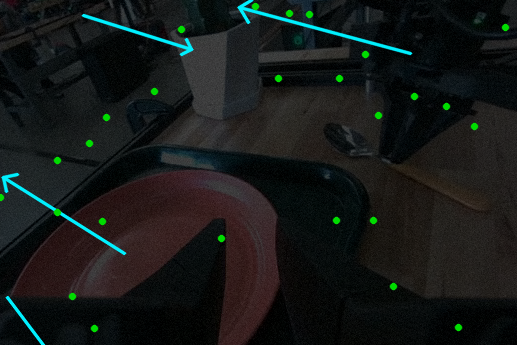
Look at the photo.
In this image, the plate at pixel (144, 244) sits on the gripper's left.
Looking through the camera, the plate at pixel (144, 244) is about 33.8 centimetres away.
